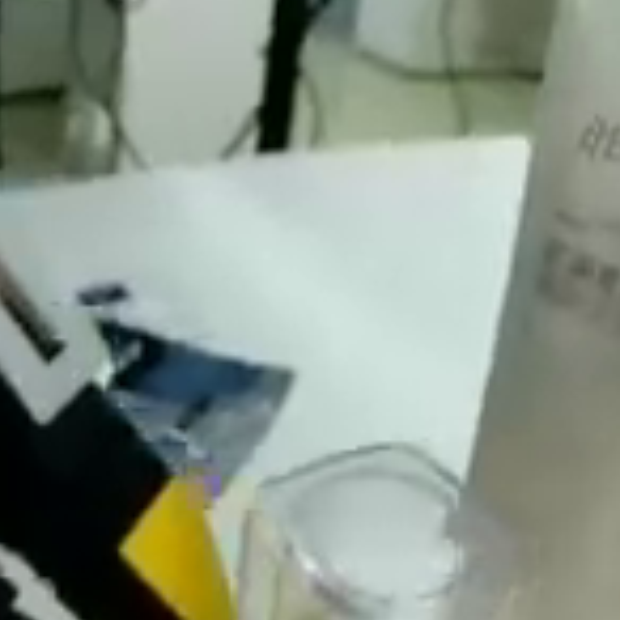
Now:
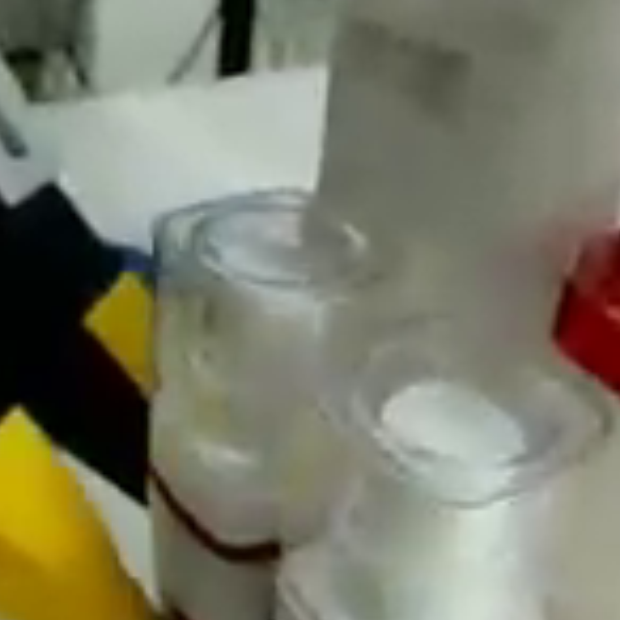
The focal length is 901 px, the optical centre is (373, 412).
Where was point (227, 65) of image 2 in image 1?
[269, 130]
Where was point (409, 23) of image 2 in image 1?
[611, 261]
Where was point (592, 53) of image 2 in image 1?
out of view
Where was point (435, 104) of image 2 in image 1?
out of view
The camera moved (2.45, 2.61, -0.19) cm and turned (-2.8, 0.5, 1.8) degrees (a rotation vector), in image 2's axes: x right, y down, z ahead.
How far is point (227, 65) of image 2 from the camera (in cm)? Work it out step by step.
Match in image 1: (269, 130)
Lens distortion: too large to triangulate
Estimated depth ≈ 82.4 cm
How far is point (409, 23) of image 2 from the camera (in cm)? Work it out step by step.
Match in image 1: (611, 261)
Lens distortion: too large to triangulate
Estimated depth ≈ 11.7 cm
